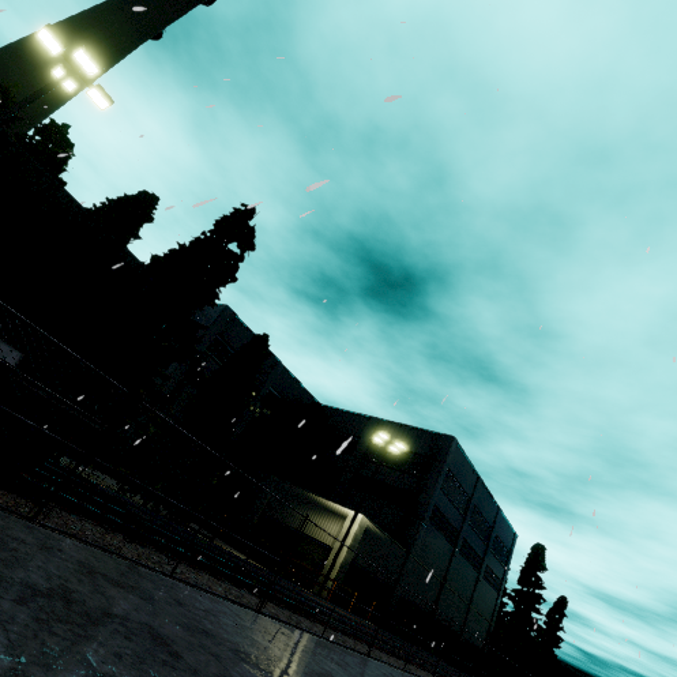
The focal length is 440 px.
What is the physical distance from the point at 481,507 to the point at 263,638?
4195cm

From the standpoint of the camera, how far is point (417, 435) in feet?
130

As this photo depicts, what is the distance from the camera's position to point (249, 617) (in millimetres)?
8086

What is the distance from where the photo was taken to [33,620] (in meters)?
3.32

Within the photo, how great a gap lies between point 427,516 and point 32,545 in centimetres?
3372

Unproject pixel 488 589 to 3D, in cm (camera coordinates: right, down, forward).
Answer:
(1639, 2697, 4702)

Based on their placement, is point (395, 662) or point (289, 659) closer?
point (289, 659)

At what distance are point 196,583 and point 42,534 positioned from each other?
396 cm

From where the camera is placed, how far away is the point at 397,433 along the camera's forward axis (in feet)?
134

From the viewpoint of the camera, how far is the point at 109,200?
27.9m

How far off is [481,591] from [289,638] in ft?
150

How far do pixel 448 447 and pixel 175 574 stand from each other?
31531 mm

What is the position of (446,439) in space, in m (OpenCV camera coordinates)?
(9.55, 8.76, 37.65)

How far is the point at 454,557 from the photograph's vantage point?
39289 mm

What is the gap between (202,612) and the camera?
21.2 ft

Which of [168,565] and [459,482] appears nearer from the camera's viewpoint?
[168,565]

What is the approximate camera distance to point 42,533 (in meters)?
5.88

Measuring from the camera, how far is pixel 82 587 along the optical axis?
4618 mm

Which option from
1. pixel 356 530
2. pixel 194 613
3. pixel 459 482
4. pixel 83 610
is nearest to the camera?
pixel 83 610

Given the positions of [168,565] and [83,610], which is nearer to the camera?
[83,610]

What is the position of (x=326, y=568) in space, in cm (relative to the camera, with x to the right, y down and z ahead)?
(-57, 1398, 2723)

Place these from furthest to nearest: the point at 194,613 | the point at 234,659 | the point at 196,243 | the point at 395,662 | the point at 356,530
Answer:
the point at 356,530
the point at 196,243
the point at 395,662
the point at 194,613
the point at 234,659

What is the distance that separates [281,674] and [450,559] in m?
38.6
